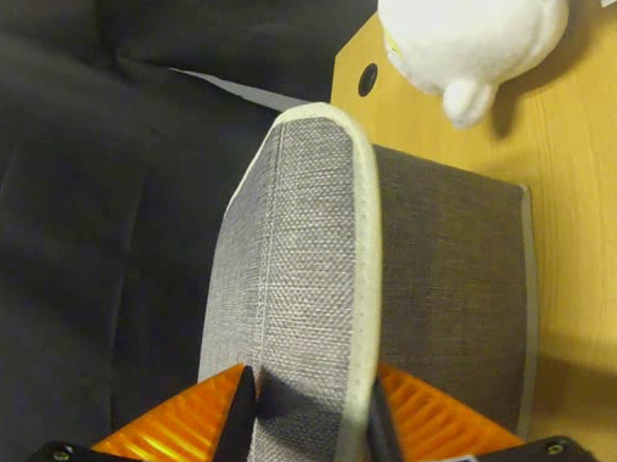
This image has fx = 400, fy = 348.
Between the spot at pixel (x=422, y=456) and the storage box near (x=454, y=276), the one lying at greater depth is the storage box near (x=454, y=276).
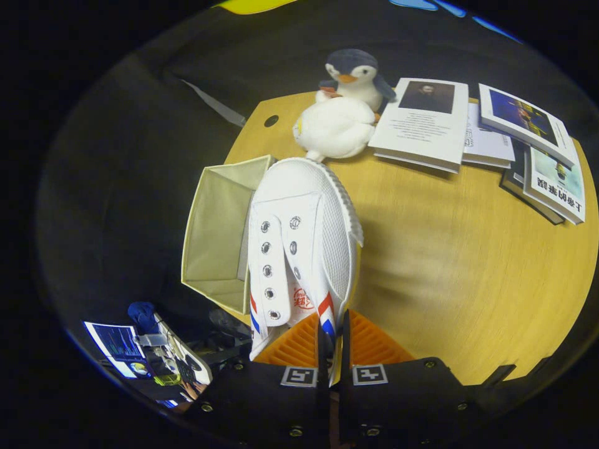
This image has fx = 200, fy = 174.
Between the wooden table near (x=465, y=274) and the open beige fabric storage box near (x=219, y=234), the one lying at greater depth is the open beige fabric storage box.
